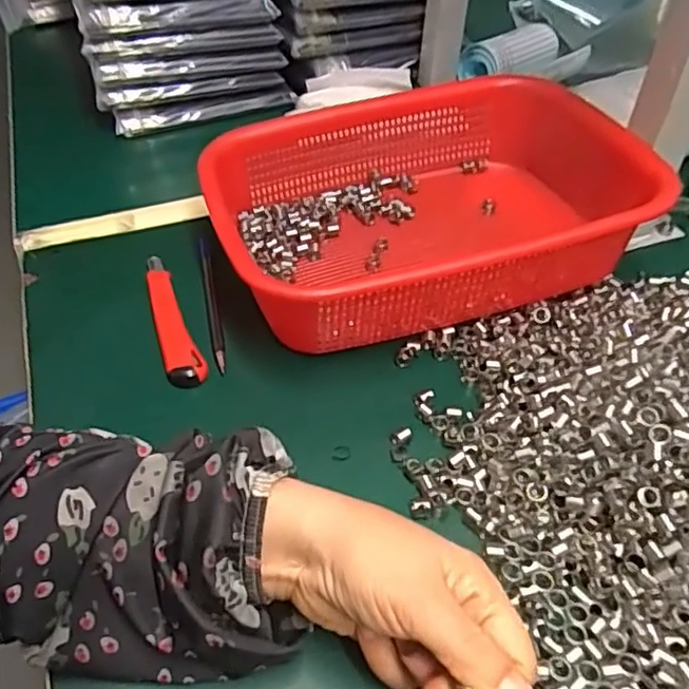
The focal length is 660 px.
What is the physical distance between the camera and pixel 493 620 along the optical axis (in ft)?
0.83

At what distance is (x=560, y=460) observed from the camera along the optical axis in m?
0.36

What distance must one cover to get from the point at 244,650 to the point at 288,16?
598 millimetres

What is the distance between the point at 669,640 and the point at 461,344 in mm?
199

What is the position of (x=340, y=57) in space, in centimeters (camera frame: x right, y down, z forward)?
(-0.8, -29.6, 70.0)

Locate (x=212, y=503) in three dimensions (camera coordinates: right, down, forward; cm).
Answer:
(-5.4, 6.5, 26.0)

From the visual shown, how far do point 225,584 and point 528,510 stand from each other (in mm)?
167

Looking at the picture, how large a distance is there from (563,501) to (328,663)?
0.472 feet

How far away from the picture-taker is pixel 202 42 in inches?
25.65

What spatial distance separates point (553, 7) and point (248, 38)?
1.256 ft

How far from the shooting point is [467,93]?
0.55 m

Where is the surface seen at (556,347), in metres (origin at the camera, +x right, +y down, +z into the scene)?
(0.124, 0.003, 0.411)

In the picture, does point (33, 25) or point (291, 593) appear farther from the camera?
point (33, 25)

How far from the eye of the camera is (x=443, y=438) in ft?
1.27

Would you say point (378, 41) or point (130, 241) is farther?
point (378, 41)

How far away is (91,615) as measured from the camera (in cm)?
27.2

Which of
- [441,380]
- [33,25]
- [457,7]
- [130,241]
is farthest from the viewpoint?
[33,25]

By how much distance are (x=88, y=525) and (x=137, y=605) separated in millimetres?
40

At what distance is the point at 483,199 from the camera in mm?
541

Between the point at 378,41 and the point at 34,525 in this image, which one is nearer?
the point at 34,525

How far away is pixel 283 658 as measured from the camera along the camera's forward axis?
0.961ft

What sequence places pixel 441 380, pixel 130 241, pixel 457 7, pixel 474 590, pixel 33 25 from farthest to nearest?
pixel 33 25, pixel 457 7, pixel 130 241, pixel 441 380, pixel 474 590

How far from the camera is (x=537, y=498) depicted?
350mm
